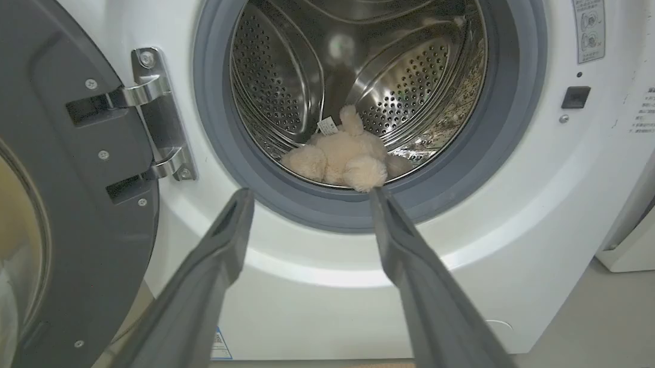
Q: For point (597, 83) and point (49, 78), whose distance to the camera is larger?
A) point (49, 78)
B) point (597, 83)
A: B) point (597, 83)
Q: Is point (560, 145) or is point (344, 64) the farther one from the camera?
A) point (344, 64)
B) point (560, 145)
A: A) point (344, 64)
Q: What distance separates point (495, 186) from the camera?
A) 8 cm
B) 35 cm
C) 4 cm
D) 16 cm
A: B) 35 cm
